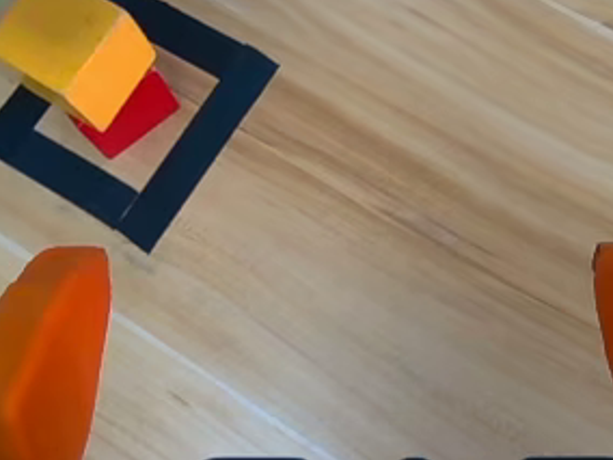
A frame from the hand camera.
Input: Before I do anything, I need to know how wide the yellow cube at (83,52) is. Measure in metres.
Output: about 0.052 metres
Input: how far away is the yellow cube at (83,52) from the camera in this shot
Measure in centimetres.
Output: about 30.3 centimetres
